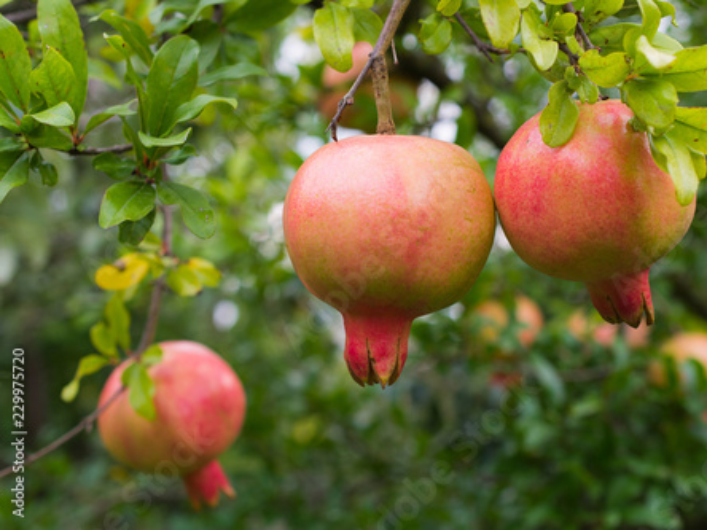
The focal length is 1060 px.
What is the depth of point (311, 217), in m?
0.431
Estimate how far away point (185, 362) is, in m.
0.671
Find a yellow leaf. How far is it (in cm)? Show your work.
Position in the image: (121, 272)
Endpoints: (97, 282), (148, 263)
Span in pixels = √((148 - 97)² + (282 - 263)²) = 54 px
Physical span ≈ 3.2 cm
Distance = focal length × physical span / span in pixels = 1060 × 3.2 / 54 = 62.8 cm
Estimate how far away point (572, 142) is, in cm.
42.2
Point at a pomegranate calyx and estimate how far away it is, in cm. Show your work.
Position in the image: (624, 298)
Endpoints: (589, 292), (652, 304)
Span in pixels = √((652 - 589)² + (304 - 292)²) = 64 px
Physical span ≈ 2.7 cm
Distance = focal length × physical span / span in pixels = 1060 × 2.7 / 64 = 44.7 cm
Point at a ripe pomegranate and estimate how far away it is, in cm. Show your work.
Position in the image: (389, 237)
Endpoints: (360, 384), (408, 139)
Span in pixels = √((408 - 360)² + (384 - 139)²) = 250 px
Physical span ≈ 10.2 cm
Distance = focal length × physical span / span in pixels = 1060 × 10.2 / 250 = 43.2 cm
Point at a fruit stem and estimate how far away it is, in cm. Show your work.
Position in the image: (382, 94)
Endpoints: (379, 54), (386, 132)
Span in pixels = √((386 - 379)² + (132 - 54)²) = 78 px
Physical span ≈ 3.5 cm
Distance = focal length × physical span / span in pixels = 1060 × 3.5 / 78 = 47.6 cm
